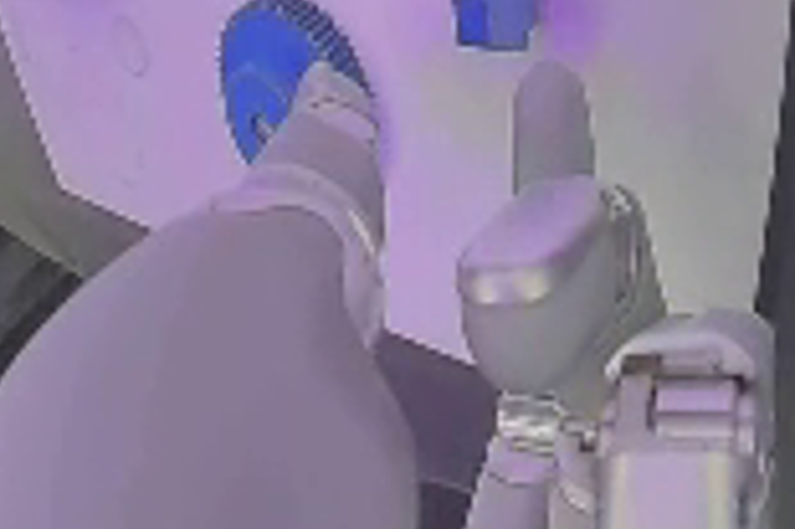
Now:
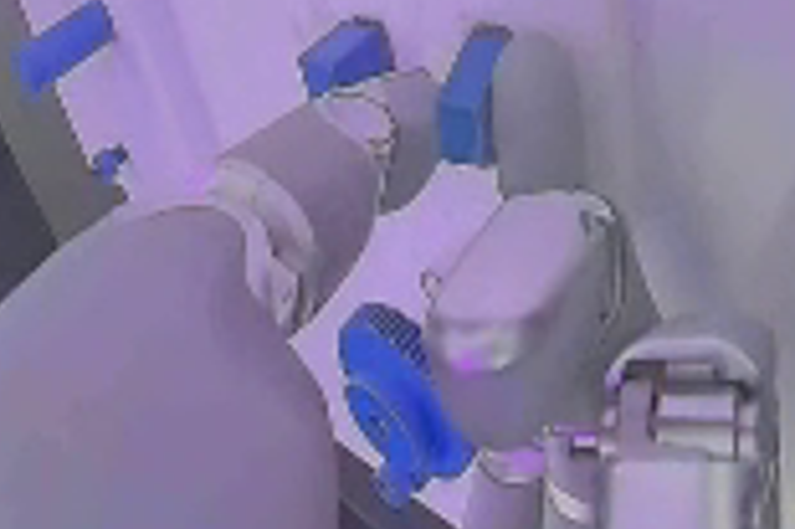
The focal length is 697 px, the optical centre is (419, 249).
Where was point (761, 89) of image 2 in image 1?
out of view
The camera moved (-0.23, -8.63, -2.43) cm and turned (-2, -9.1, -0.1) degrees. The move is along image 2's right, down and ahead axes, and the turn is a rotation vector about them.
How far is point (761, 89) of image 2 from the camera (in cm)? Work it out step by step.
Same point in image 1: out of view, so can't triangulate
Depth by eye: about 10.5 cm
